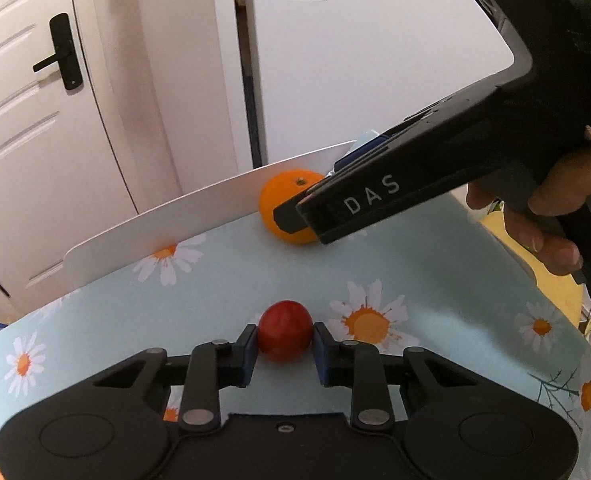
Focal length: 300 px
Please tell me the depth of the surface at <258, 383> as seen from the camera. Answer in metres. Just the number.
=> 0.148
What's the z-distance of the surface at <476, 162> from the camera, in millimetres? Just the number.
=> 78
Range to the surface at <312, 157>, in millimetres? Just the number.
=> 249
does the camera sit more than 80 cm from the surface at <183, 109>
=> no
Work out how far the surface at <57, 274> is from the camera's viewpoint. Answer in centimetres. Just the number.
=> 98.5
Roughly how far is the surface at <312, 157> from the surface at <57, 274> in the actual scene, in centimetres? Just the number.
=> 129.7
